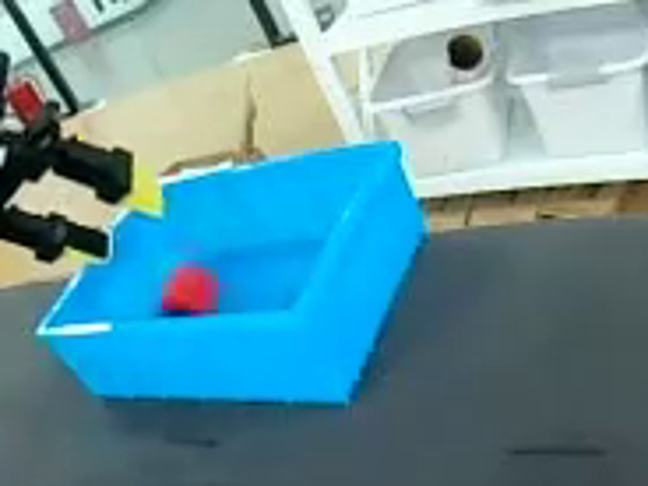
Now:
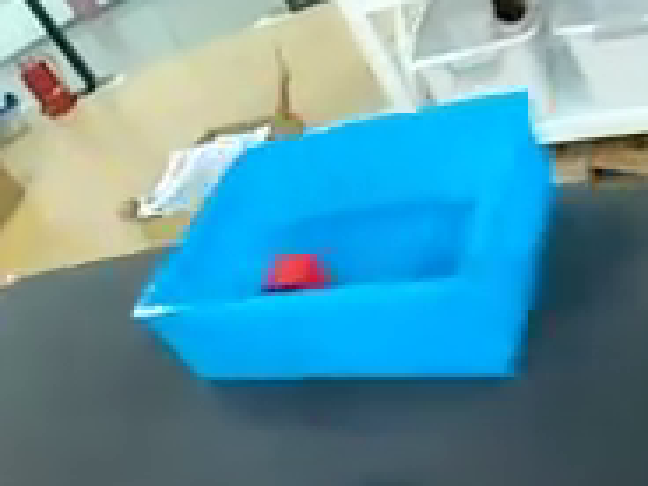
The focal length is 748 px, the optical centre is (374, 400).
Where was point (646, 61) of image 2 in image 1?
[599, 111]
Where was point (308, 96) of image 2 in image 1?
[278, 132]
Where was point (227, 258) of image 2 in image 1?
[126, 283]
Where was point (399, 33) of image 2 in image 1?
[362, 76]
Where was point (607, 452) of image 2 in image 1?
[425, 475]
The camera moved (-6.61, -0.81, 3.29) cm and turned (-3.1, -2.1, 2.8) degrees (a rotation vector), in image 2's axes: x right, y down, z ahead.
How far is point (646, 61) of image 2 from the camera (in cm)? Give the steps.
Match in image 1: (599, 111)
Lens distortion: too large to triangulate
Depth ~ 131.8 cm
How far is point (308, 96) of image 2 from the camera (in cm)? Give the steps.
Match in image 1: (278, 132)
Lens distortion: too large to triangulate
Depth ~ 239.3 cm
